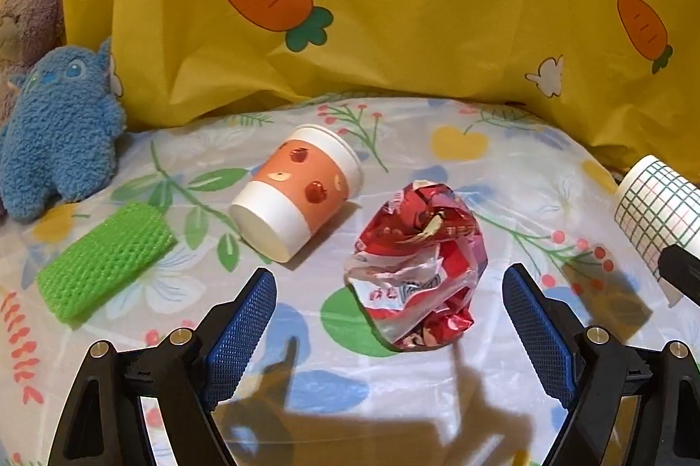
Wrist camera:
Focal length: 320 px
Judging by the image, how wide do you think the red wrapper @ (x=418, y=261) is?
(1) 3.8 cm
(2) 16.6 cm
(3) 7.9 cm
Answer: 3
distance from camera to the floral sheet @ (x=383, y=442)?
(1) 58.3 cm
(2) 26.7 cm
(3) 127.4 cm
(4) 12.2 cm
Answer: 4
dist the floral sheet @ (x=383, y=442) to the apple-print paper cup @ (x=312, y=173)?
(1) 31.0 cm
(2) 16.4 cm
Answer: 2
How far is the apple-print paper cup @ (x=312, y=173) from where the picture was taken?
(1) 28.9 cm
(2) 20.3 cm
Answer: 2
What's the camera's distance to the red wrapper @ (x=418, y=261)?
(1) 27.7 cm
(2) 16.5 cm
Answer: 2
